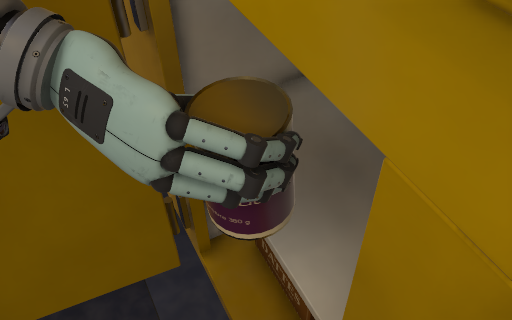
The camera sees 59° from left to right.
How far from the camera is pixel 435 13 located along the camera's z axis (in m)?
0.142

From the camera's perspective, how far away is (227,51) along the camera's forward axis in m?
0.635

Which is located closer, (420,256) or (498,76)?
(498,76)

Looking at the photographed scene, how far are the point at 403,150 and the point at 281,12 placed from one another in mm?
100

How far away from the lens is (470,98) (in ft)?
0.463

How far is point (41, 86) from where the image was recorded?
10.71 inches

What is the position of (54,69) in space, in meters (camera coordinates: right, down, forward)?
(-0.123, -0.055, 0.278)

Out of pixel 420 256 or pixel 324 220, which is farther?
pixel 324 220

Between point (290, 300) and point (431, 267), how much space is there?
0.651 metres

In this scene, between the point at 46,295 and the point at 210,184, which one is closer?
the point at 210,184

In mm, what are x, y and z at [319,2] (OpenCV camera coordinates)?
(28, -69, 199)

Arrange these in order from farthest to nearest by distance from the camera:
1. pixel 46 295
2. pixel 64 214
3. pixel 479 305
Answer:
1. pixel 46 295
2. pixel 64 214
3. pixel 479 305

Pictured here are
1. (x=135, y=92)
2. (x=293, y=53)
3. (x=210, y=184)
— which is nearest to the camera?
(x=293, y=53)

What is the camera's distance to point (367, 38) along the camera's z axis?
0.177m

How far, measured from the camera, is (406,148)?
0.179 m

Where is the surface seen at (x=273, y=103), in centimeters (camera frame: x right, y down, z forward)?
(1.2, -4.0, 32.2)

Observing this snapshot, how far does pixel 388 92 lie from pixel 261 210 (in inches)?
7.39

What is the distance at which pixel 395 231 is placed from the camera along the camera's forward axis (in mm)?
208

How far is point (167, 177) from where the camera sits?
0.917 ft

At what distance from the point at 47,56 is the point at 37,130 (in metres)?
0.331

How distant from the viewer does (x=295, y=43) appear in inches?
9.13

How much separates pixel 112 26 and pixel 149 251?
0.438 m

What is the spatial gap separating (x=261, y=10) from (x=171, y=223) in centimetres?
62.2
